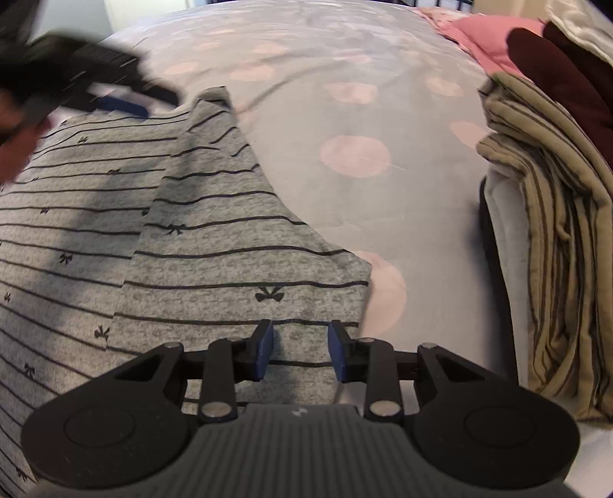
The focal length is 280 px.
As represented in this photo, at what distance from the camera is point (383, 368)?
0.075m

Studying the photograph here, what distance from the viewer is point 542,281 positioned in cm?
10.1

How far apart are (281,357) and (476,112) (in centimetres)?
43.3

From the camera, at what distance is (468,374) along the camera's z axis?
0.069 metres

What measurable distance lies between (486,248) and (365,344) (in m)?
0.179

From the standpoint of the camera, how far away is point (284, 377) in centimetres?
15.7

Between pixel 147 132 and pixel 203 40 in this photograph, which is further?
pixel 203 40

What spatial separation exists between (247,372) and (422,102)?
406mm

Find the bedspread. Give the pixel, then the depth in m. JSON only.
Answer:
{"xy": [345, 95], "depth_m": 0.337}

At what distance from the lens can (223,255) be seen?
199 millimetres

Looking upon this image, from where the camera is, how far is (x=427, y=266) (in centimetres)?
20.8

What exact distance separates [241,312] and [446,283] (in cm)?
15.1

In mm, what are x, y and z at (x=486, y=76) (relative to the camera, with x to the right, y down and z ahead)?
(406, -401, 437)

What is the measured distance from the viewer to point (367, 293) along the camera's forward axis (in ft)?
0.649

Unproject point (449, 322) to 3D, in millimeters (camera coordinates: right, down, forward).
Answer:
(107, 46, 185)

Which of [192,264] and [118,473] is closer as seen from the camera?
[118,473]

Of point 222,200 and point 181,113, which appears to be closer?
point 222,200

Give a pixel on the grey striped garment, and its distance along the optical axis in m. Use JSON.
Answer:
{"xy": [215, 245], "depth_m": 0.203}

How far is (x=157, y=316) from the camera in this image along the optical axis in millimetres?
179
